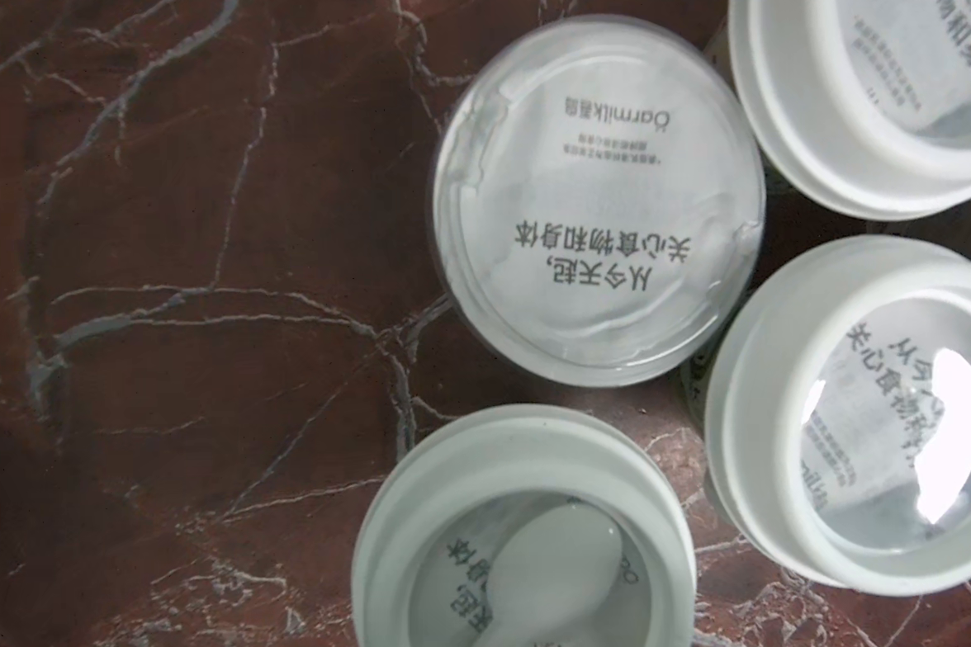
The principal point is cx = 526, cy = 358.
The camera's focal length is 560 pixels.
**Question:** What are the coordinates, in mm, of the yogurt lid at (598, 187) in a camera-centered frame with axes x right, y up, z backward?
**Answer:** 15, 35, -120

